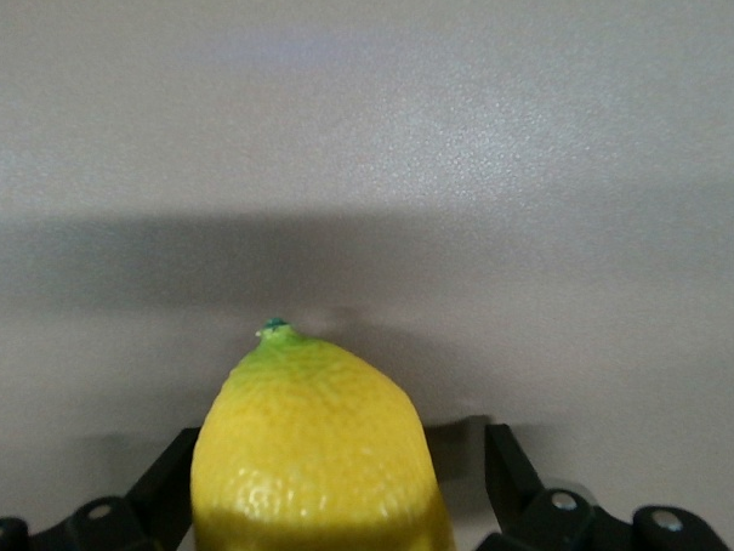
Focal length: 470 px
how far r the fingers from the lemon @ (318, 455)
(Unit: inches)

Approximately 2.8 in

